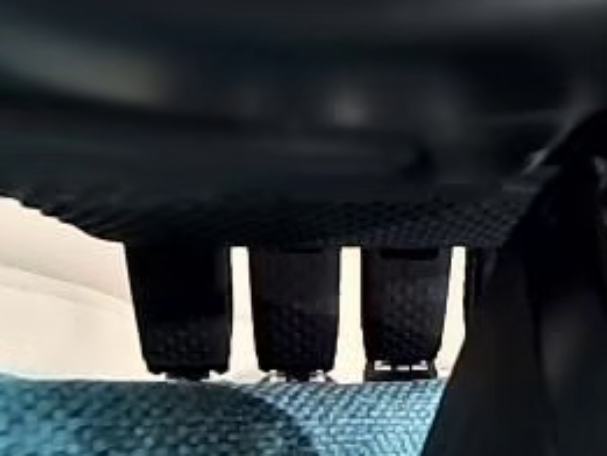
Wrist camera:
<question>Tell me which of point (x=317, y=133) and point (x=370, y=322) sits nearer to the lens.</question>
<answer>Point (x=317, y=133).</answer>
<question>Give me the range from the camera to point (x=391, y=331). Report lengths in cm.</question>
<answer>11.8 centimeters.</answer>
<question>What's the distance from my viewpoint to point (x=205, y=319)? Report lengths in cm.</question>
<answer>11.6 centimeters.</answer>
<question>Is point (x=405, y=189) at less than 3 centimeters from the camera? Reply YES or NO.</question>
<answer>NO.</answer>
